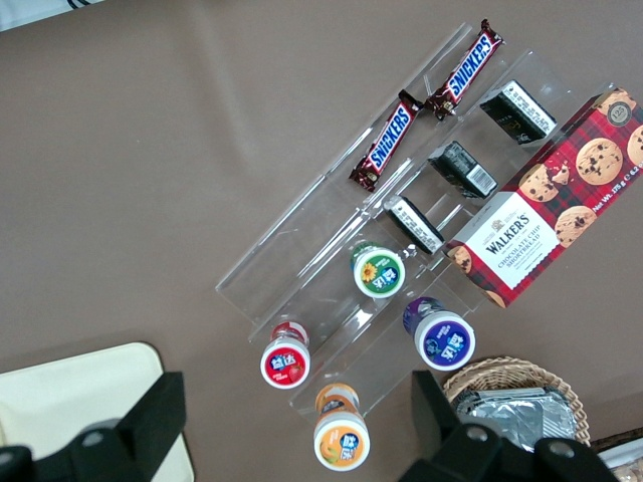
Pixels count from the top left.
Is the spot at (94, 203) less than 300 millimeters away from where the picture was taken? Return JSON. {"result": false}
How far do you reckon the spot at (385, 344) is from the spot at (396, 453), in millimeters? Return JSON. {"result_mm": 172}
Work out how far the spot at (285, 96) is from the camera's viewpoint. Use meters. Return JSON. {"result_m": 0.553}
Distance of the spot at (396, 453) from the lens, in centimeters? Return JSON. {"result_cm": 60.4}
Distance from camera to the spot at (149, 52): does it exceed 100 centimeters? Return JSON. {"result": false}
